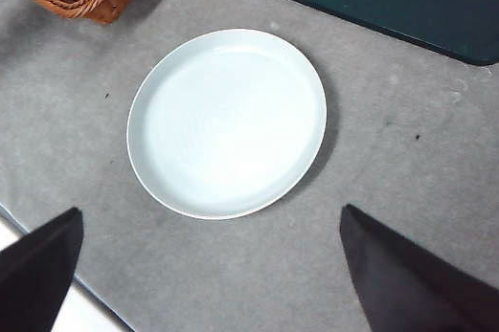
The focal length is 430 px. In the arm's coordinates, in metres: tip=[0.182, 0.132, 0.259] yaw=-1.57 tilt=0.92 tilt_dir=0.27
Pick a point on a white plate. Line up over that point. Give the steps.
White plate: at (227, 122)
Going straight down, the gripper lands at: (318, 304)
Offset right in the picture ≈ -0.063 m
Offset up in the picture ≈ 0.155 m
Picture right, in the arm's axes = (cos(yaw), sin(yaw)) = (cos(-1.57), sin(-1.57)) = (0.001, -1.000)
Picture up, in the arm's axes = (-sin(yaw), cos(yaw)) = (1.000, 0.001)
Move = offset right × picture right + offset up × picture up = -0.063 × (0.001, -1.000) + 0.155 × (1.000, 0.001) = (0.155, 0.063) m
New position = tip + move = (0.182, 0.132) + (0.155, 0.063) = (0.337, 0.195) m
Length of the move = √(0.155² + 0.063²) = 0.167 m
Lined up to begin with (within 0.02 m)? 0.167 ≥ 0.02, so no
